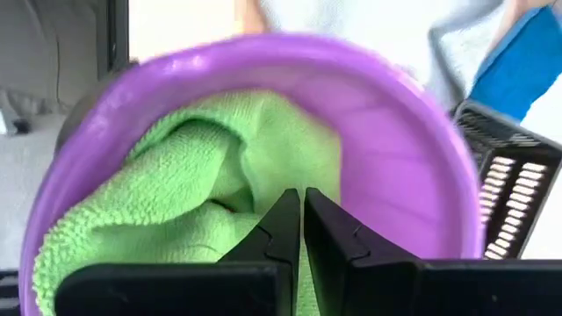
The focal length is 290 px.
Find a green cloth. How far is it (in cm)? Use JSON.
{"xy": [239, 147], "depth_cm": 12.2}
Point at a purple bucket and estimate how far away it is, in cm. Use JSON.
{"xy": [410, 188], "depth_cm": 13.4}
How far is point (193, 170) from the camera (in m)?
0.104
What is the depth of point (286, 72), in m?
0.106
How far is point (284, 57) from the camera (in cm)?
9.7
